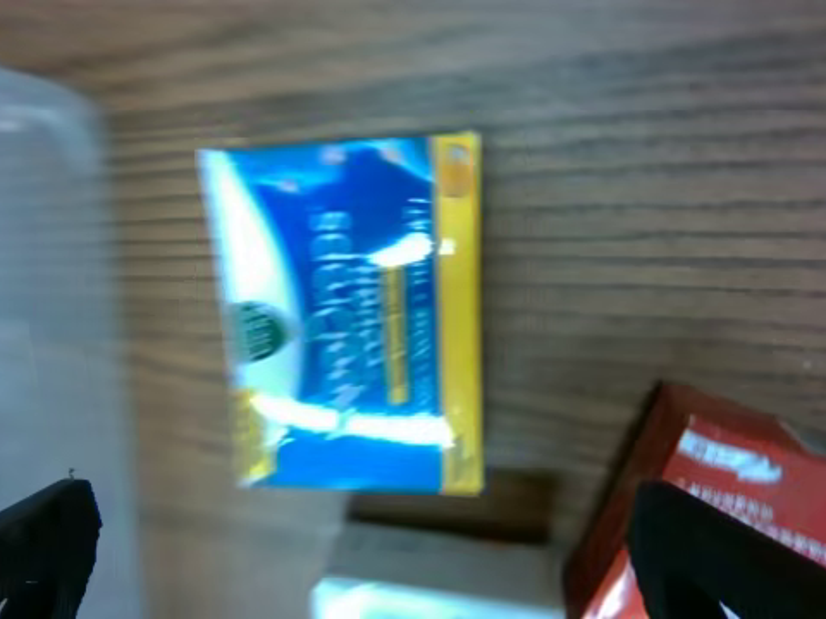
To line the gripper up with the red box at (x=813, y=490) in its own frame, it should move 13.0 centimeters to the right and 4.2 centimeters down.
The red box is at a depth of 15.7 centimeters.
